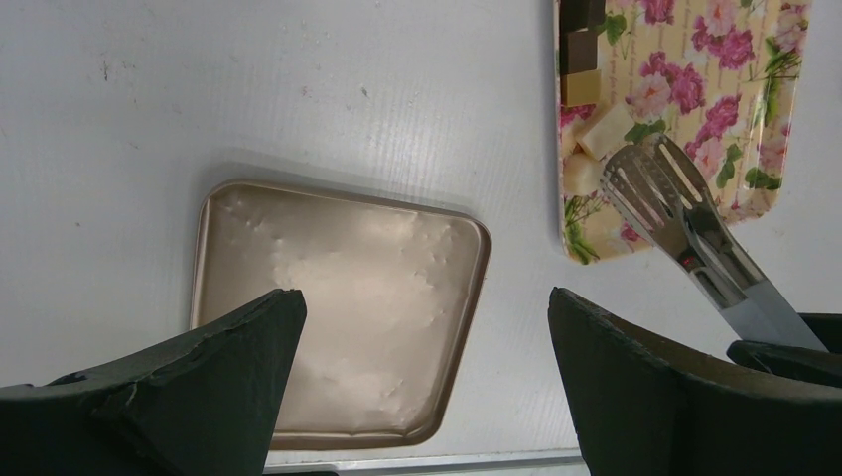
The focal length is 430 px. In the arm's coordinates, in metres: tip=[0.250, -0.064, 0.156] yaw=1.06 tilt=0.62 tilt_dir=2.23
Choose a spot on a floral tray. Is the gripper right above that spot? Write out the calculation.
Floral tray: at (700, 59)
Where the gripper would land: (367, 208)
Offset right in the picture ≈ 0.248 m
Offset up in the picture ≈ 0.096 m
Picture right, in the arm's axes = (cos(yaw), sin(yaw)) = (cos(1.06), sin(1.06)) = (0.489, 0.872)
Picture up, in the arm's axes = (-sin(yaw), cos(yaw)) = (-0.872, 0.489)
Move = offset right × picture right + offset up × picture up = 0.248 × (0.489, 0.872) + 0.096 × (-0.872, 0.489) = (0.038, 0.263) m
Target = tip + move = (0.250, -0.064) + (0.038, 0.263) = (0.288, 0.199) m
Length of the move = √(0.038² + 0.263²) = 0.266 m
Lined up (within 0.02 m)? 0.266 ≥ 0.02, so no
